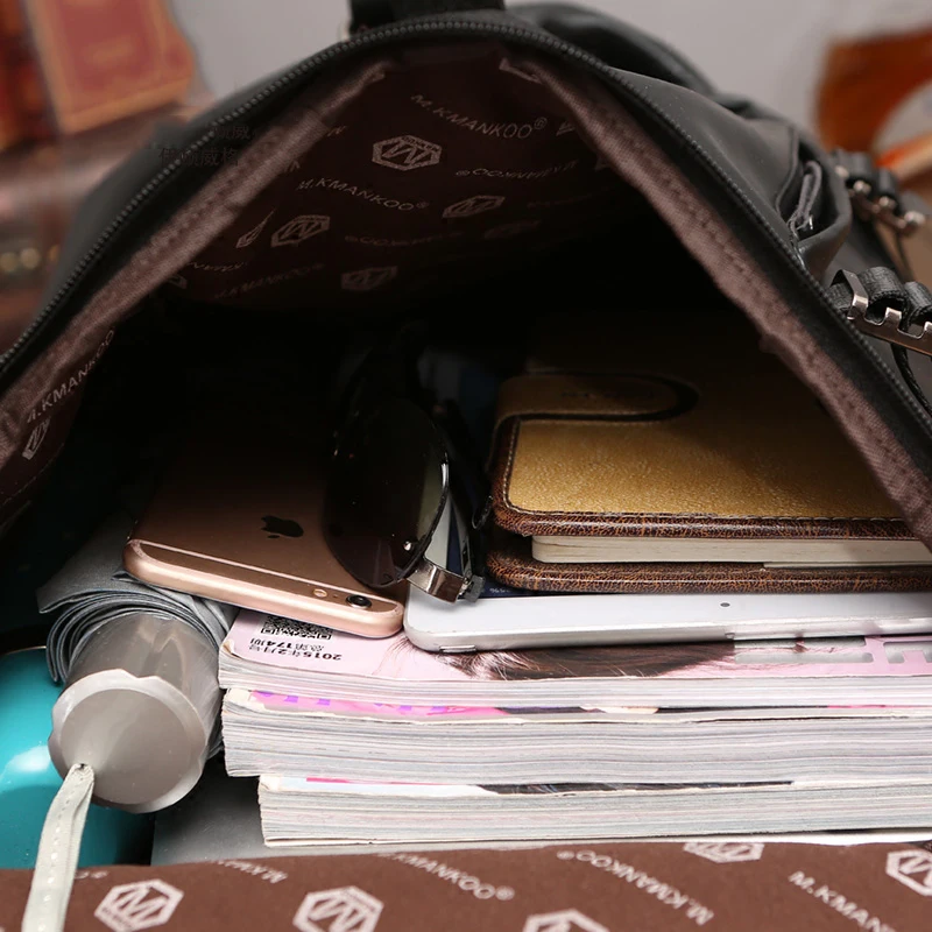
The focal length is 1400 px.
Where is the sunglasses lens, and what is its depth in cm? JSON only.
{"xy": [385, 493], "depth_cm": 38.0}
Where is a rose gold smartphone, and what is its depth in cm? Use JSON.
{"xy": [254, 528], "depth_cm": 38.8}
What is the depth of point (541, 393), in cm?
43.3
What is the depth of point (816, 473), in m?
0.382
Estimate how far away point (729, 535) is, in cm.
36.1
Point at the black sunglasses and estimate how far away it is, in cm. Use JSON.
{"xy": [406, 480], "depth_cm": 38.0}
